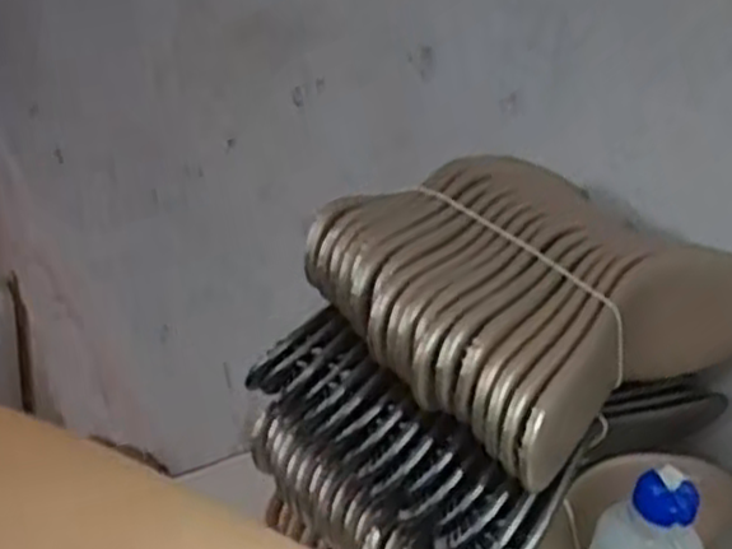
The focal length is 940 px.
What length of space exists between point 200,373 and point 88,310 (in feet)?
0.665

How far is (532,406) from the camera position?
41.4 centimetres

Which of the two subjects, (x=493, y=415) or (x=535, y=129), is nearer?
(x=493, y=415)

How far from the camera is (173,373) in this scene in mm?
1284

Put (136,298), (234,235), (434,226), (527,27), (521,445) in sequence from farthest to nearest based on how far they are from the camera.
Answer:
(136,298) → (234,235) → (527,27) → (434,226) → (521,445)

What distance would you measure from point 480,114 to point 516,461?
341 mm

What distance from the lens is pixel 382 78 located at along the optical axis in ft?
2.499

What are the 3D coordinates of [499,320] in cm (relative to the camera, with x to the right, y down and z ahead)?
(6.3, 2.1, 44.2)

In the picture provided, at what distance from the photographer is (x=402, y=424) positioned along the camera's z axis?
470 mm

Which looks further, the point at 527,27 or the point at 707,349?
the point at 527,27

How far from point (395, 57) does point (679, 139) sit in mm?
246

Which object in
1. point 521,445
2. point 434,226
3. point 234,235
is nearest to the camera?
point 521,445

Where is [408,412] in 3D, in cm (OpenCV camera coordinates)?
(2.1, 6.9, 47.6)

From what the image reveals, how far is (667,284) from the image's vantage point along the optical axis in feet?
1.654

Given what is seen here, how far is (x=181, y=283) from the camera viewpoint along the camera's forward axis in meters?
1.167

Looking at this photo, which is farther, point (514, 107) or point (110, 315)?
point (110, 315)

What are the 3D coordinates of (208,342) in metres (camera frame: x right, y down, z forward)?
(-0.205, 0.088, 1.226)

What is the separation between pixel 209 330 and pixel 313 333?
0.712m

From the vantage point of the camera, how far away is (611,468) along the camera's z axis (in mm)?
564

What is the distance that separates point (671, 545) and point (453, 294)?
0.573ft

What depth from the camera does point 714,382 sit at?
1.897ft

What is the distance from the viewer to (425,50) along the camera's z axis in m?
0.710

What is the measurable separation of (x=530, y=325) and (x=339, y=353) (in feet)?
0.360
